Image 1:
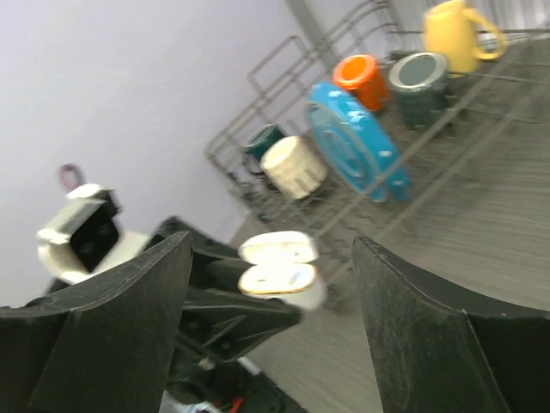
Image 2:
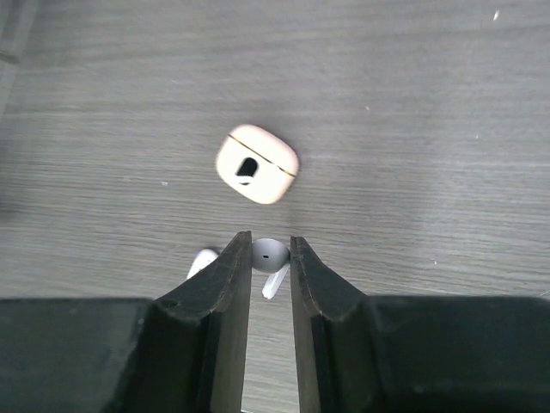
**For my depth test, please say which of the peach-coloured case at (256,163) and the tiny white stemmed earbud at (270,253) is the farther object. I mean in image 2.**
the peach-coloured case

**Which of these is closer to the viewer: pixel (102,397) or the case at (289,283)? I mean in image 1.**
pixel (102,397)

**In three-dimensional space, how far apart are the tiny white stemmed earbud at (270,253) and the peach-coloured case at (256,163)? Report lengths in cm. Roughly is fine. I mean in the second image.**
8 cm

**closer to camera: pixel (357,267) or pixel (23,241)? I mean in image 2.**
pixel (357,267)

